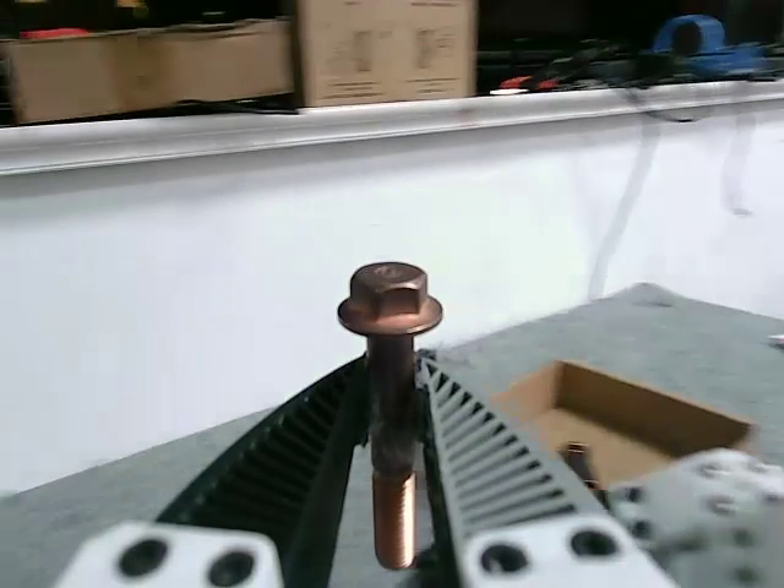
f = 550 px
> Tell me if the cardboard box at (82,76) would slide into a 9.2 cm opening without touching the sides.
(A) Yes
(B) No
(A) Yes
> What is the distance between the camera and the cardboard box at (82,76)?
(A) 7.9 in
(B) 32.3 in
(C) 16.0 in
(C) 16.0 in
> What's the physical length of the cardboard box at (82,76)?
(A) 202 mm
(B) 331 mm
(A) 202 mm
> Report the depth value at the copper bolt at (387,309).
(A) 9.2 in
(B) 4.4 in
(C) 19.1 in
(B) 4.4 in
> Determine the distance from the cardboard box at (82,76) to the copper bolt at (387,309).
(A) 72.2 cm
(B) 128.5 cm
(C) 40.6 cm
(C) 40.6 cm
